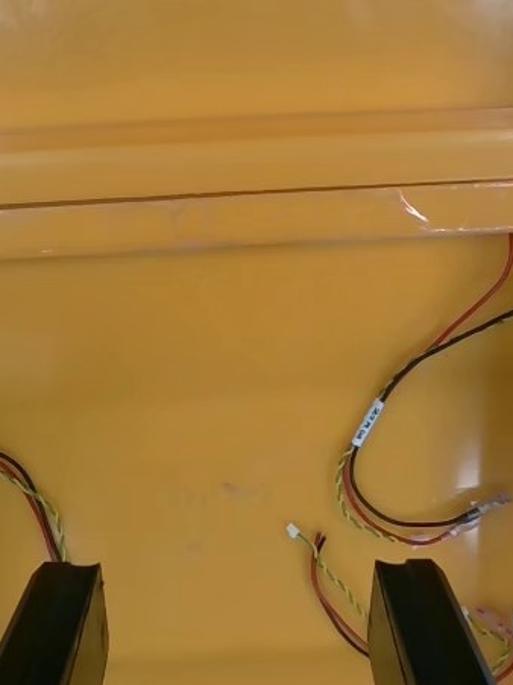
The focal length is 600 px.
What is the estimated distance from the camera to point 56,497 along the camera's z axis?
284 millimetres

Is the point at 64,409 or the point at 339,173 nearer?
the point at 339,173

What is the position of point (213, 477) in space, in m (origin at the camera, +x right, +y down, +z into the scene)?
(-0.020, 0.062, 0.284)

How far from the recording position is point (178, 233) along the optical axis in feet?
0.580

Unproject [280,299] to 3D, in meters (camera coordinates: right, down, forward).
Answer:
(0.010, -0.018, 0.253)

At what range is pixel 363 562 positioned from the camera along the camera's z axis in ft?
1.004

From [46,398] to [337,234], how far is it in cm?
15.6

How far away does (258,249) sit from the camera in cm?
24.5

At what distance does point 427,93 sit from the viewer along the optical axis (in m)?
0.225

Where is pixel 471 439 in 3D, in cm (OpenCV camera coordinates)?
(9.9, 4.4, 28.3)

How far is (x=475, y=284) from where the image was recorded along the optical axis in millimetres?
254

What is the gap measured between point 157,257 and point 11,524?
15.0cm

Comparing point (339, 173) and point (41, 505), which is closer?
point (339, 173)

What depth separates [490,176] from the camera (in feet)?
0.577

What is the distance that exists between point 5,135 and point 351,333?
16.2 cm

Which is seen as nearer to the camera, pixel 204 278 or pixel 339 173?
pixel 339 173

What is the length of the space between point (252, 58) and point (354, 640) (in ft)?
0.940

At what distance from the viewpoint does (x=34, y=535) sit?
292mm

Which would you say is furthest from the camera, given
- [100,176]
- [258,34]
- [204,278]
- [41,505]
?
[41,505]

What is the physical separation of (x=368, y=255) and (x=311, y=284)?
2.6 cm

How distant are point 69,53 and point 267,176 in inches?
4.05

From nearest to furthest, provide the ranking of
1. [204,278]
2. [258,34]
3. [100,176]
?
1. [100,176]
2. [258,34]
3. [204,278]

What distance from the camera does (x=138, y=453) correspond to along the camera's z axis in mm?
278
